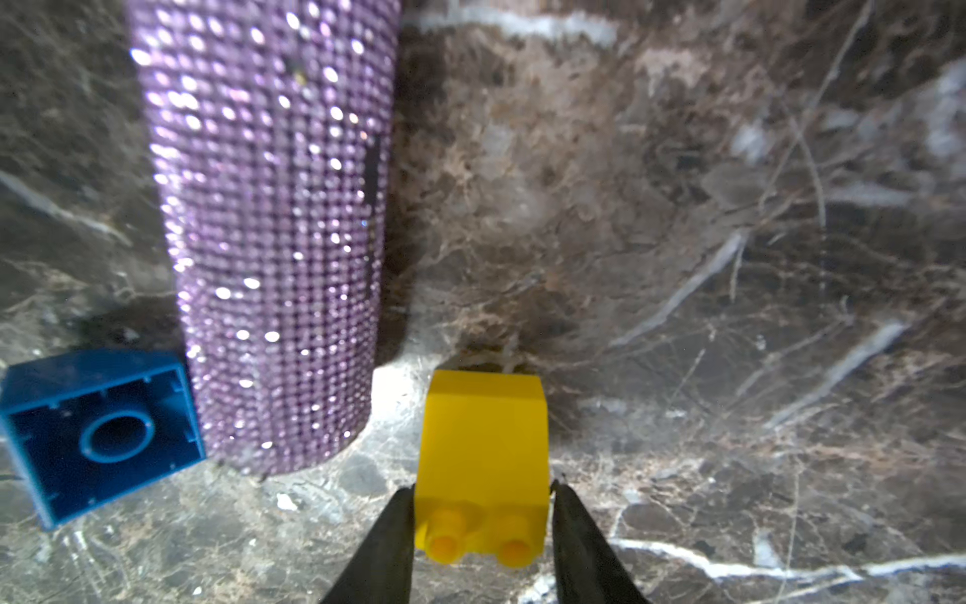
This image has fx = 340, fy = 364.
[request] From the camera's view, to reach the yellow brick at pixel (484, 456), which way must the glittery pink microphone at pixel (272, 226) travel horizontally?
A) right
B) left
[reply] A) right
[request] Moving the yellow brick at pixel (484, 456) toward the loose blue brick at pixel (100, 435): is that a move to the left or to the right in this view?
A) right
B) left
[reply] B) left
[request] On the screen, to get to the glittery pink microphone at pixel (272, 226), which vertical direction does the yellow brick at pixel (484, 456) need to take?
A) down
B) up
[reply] B) up
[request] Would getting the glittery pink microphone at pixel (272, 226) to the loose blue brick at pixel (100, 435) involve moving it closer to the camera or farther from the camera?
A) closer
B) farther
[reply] B) farther
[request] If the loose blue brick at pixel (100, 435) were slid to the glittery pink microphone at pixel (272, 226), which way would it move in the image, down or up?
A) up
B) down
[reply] A) up
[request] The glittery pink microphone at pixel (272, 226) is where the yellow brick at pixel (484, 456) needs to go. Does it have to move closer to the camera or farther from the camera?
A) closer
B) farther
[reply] A) closer
